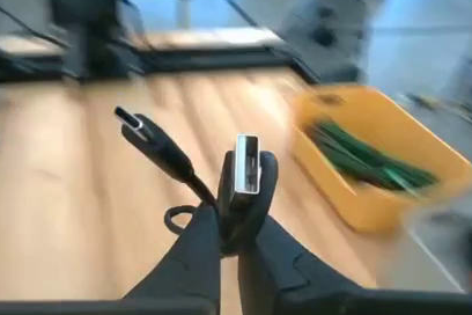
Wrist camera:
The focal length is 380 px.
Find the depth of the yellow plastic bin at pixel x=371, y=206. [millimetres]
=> 396 millimetres
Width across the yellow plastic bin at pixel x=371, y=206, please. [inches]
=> 8.0 inches
